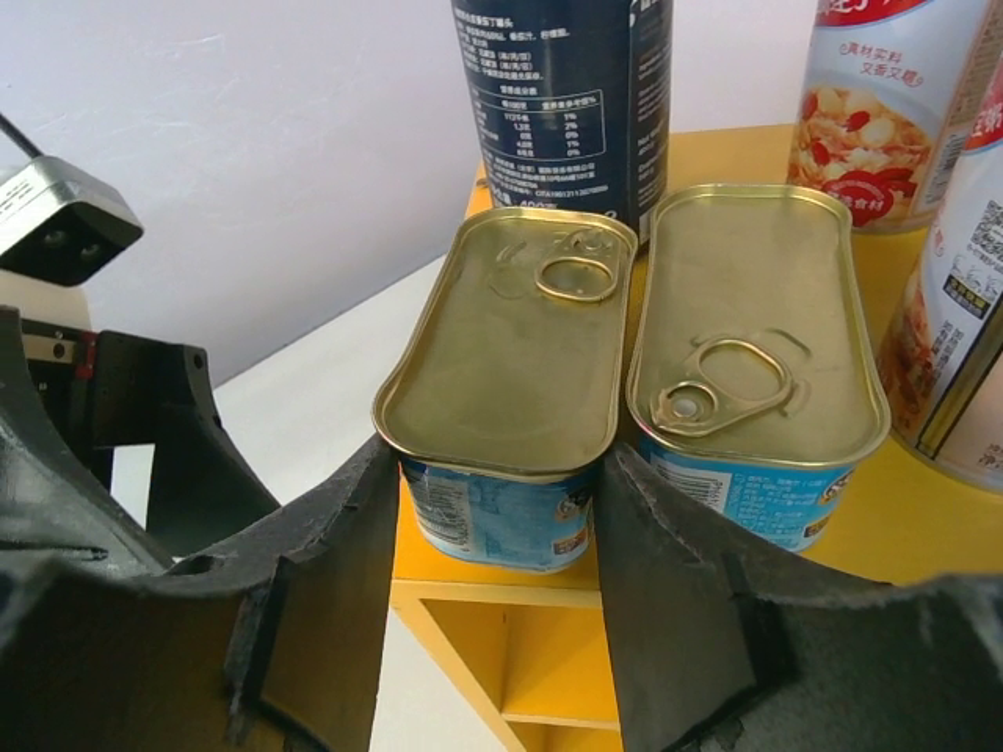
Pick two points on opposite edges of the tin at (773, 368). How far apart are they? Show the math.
Physical span ≈ 5.4 cm
Opposite edges: (632, 368), (873, 368)
Apparent span = 873 - 632 = 241 px
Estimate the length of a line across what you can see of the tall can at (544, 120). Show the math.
Physical span ≈ 6.7 cm
Opposite edges: (475, 120), (666, 120)
Apparent span = 666 - 475 = 191 px
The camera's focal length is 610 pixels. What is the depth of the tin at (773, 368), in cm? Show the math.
Depth = focal length · physical span / apparent span = 610 · 5.4 / 241 = 13.7 cm
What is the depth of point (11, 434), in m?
0.18
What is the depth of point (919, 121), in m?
0.20
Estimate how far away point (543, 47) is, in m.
0.18
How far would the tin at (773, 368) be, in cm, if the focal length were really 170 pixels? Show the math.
Depth = focal length · physical span / apparent span = 170 · 5.4 / 241 = 3.8 cm
